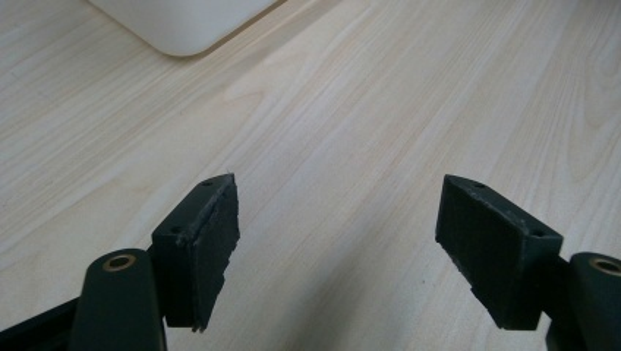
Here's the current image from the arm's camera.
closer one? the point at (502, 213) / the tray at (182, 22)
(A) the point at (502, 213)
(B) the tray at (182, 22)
(A) the point at (502, 213)
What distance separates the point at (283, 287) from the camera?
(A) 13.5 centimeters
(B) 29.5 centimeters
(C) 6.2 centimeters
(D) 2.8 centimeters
(A) 13.5 centimeters
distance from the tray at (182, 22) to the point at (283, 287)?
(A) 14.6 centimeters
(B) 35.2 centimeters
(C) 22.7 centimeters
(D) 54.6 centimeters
(A) 14.6 centimeters
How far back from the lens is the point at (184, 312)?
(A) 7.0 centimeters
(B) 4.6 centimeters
(A) 7.0 centimeters
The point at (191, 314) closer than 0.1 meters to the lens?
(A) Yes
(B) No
(A) Yes
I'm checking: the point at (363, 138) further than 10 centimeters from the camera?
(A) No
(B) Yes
(B) Yes
